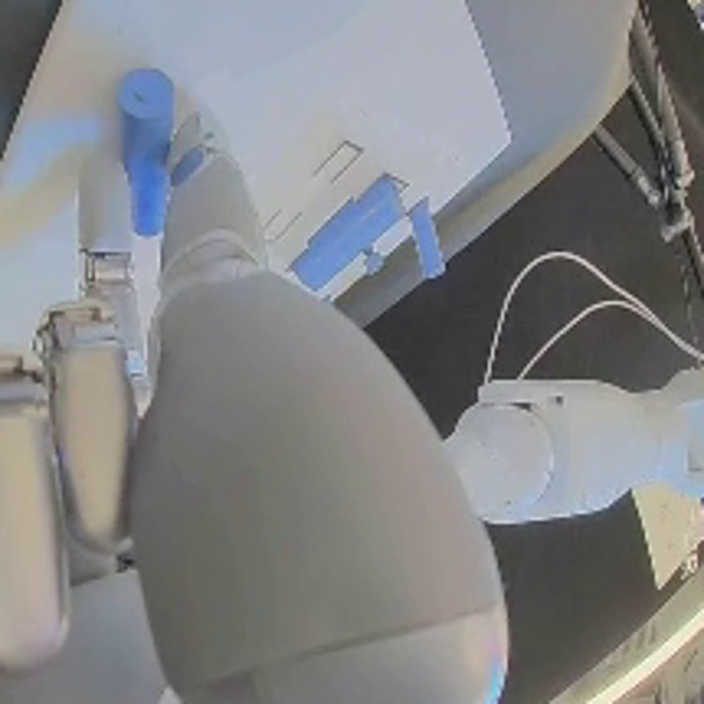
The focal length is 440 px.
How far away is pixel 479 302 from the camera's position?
85.3cm

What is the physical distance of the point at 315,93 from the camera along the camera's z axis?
146 mm

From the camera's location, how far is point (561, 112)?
0.426 meters

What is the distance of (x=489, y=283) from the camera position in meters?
0.842

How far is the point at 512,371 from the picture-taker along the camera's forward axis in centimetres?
85.5

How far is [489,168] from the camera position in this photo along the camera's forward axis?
42.9 centimetres

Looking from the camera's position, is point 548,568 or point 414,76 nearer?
point 414,76

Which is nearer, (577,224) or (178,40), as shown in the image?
(178,40)

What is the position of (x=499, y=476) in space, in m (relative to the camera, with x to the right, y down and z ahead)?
(0.138, 0.090, 0.407)

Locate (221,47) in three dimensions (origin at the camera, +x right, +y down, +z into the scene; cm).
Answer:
(-3.1, -6.5, 10.3)

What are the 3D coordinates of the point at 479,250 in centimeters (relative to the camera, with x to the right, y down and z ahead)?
(24.6, -14.6, 83.7)

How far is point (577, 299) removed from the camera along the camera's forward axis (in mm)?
808

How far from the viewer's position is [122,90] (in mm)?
88

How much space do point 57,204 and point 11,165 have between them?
0.023 metres

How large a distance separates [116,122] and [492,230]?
0.807 m

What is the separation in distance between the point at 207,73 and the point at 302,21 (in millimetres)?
31

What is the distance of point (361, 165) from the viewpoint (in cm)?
19.5

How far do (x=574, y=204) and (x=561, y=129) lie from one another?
12.56 inches

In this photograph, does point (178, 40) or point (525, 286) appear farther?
point (525, 286)

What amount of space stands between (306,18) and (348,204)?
0.314 ft

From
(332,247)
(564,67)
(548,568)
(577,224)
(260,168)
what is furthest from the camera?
(548,568)

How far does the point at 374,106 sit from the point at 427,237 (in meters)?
0.142

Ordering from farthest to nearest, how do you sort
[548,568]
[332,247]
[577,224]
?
[548,568] → [577,224] → [332,247]
